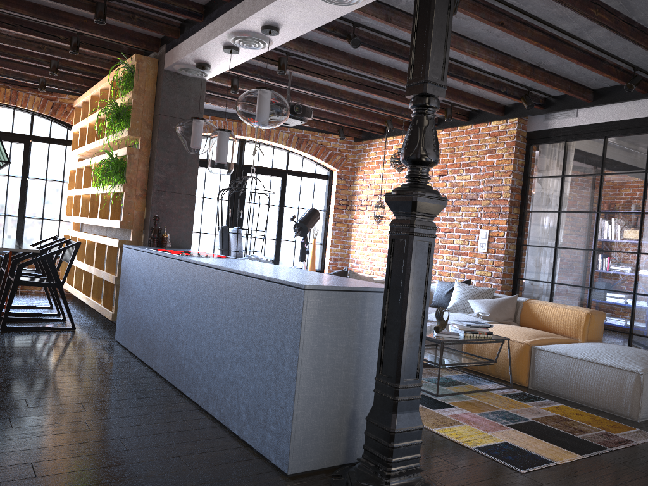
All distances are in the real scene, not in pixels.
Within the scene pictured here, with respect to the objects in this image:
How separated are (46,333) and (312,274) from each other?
298cm

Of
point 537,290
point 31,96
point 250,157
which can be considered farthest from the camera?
point 250,157

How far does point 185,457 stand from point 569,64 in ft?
14.2

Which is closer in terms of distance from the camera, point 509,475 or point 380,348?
point 380,348

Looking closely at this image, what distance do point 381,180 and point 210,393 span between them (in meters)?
5.37

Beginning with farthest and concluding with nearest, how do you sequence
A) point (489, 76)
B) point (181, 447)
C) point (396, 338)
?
point (489, 76) > point (181, 447) > point (396, 338)

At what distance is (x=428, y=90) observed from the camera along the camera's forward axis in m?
2.32

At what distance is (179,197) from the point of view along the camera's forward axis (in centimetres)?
511

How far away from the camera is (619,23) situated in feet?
12.2

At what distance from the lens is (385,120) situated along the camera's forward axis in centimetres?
729

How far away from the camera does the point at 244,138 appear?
27.0 feet

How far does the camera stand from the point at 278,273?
2977mm

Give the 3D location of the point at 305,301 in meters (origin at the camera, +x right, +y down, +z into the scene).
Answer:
(-0.08, 0.24, 2.43)

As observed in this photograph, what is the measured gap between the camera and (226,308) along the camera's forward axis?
120 inches

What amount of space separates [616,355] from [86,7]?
4.78m

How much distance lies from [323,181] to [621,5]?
4275 centimetres

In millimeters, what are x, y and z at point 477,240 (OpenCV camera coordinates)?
(1779, -75, 6507)

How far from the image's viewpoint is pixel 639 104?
5.25m

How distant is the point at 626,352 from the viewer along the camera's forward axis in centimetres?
430

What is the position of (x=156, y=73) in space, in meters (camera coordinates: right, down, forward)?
(-1.51, -1.56, 5.07)

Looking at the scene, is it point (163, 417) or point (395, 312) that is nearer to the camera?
point (395, 312)

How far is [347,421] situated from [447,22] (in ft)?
5.96

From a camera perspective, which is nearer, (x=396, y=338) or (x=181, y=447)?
(x=396, y=338)
